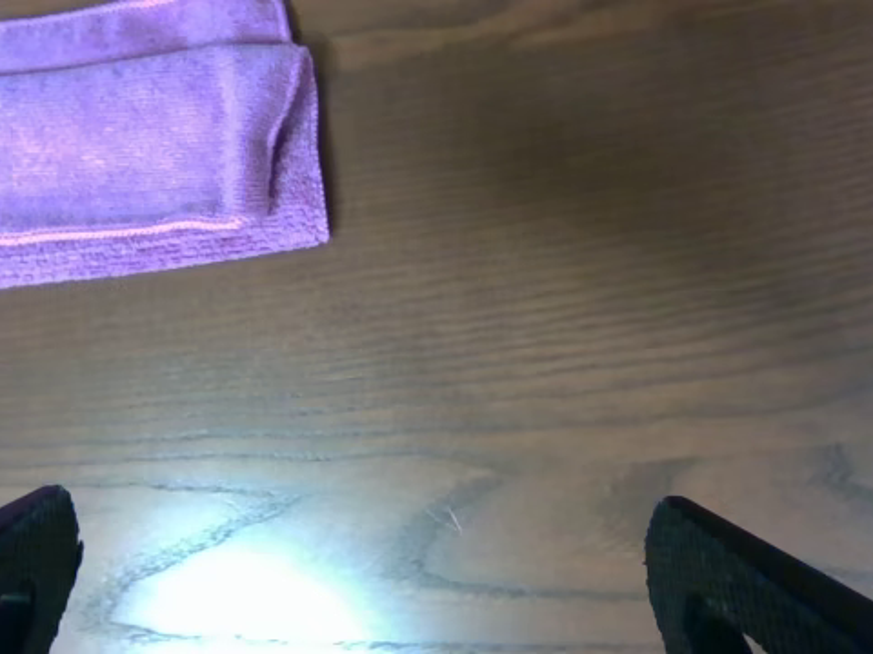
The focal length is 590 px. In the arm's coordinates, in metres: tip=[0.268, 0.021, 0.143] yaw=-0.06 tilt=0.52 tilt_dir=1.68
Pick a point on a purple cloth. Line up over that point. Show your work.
Purple cloth: at (80, 144)
Going straight down, the gripper lands at: (391, 437)
Error right in the picture ~ -0.132 m
Error up in the picture ~ 0.123 m
Picture right, in the arm's axes = (cos(yaw), sin(yaw)) = (cos(-0.06), sin(-0.06)) = (0.998, -0.060)
Picture up, in the arm's axes = (-sin(yaw), cos(yaw)) = (0.060, 0.998)
Move = error right * picture right + error up * picture up = -0.132 * (0.998, -0.060) + 0.123 * (0.060, 0.998) = (-0.124, 0.131) m
Target = tip + move = (0.268, 0.021) + (-0.124, 0.131) = (0.144, 0.152) m
Length of the move = sqrt((-0.124)**2 + 0.131**2) = 0.180 m
Lined up to begin with (within 0.02 m)? 0.180 >= 0.02, so no
